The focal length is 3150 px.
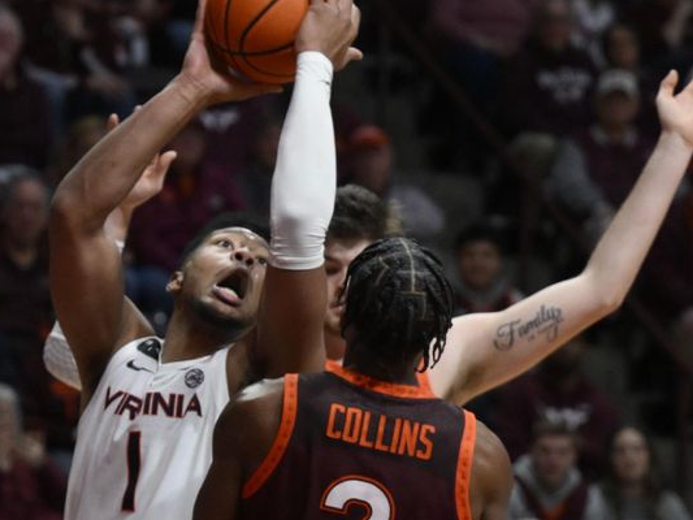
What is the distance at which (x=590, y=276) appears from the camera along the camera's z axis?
769 cm

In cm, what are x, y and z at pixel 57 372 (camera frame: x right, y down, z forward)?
(-72, 28, 785)

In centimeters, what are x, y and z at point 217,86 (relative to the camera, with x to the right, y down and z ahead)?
(-29, -39, 703)

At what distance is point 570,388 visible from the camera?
56.9ft

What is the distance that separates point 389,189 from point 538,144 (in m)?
1.13

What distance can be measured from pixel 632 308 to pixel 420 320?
11687mm

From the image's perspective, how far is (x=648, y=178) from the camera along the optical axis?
765cm

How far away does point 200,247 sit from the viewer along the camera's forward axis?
741 centimetres

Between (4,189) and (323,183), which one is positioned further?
(4,189)

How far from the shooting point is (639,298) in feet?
62.2

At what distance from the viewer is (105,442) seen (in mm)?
7053

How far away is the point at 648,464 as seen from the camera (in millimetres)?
16739

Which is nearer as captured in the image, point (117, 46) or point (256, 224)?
point (256, 224)

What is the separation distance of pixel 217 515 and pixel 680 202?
13389 millimetres

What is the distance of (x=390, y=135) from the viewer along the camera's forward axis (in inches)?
805

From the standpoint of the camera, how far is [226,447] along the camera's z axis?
622 centimetres

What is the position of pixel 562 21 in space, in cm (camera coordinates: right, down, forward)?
(138, -152, 2014)

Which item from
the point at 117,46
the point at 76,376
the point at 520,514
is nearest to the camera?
the point at 76,376

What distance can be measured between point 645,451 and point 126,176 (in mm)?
10030

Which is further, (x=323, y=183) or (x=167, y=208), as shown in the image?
(x=167, y=208)

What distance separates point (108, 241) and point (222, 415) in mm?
1006

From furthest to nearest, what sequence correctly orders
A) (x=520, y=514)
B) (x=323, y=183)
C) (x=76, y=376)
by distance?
(x=520, y=514), (x=76, y=376), (x=323, y=183)

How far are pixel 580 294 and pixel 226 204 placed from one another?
10235 millimetres
